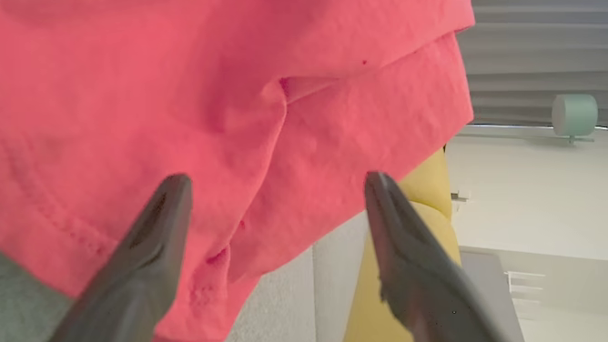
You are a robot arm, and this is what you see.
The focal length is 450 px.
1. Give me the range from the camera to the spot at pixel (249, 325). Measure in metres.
approximately 0.24 meters
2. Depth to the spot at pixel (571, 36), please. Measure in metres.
approximately 3.28 meters
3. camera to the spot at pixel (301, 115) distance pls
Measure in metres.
approximately 0.18 meters
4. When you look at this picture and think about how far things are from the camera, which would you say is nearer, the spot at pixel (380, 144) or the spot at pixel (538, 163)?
the spot at pixel (380, 144)
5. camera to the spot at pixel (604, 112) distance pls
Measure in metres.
approximately 3.45 meters
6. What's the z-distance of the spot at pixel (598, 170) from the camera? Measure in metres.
approximately 2.79 meters
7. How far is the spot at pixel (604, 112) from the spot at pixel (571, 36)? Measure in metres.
approximately 0.65 meters
